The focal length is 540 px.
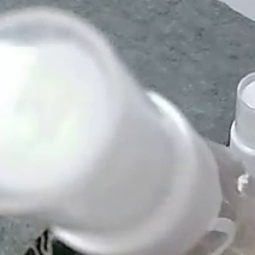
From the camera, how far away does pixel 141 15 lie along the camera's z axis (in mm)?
469

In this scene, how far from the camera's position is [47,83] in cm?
6.4

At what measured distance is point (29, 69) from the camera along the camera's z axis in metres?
0.064

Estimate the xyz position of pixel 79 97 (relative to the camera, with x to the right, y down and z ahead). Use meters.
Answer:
(-0.005, -0.004, 0.063)

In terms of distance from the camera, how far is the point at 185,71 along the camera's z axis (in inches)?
16.52

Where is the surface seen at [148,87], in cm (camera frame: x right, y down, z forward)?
(1.6, -3.0, 40.6)

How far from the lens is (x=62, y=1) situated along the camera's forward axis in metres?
0.483

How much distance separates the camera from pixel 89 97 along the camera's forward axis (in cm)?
6.3

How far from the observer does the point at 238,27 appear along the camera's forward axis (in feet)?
1.514

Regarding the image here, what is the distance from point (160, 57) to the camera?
431 millimetres

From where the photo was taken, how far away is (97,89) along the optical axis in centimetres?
6.3
